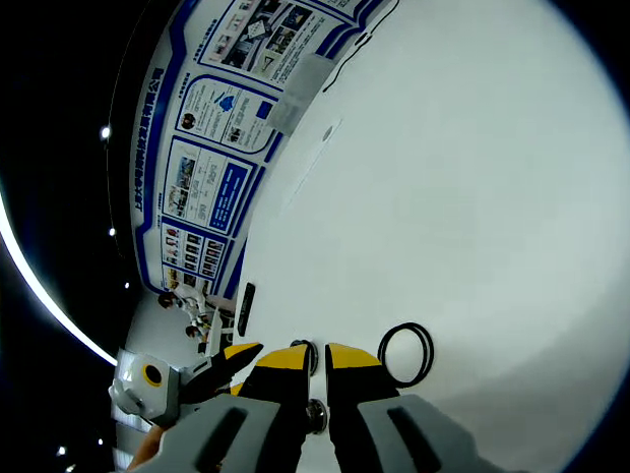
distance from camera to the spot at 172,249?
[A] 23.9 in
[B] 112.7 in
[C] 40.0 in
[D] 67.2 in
[B] 112.7 in
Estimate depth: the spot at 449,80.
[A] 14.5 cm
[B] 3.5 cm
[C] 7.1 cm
[A] 14.5 cm
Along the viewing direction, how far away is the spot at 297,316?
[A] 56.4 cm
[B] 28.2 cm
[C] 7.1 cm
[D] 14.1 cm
[B] 28.2 cm
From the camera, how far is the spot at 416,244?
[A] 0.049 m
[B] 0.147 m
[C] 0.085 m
[B] 0.147 m
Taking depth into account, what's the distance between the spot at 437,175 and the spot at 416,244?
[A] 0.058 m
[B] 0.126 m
[A] 0.058 m
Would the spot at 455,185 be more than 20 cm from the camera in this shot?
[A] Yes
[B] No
[B] No
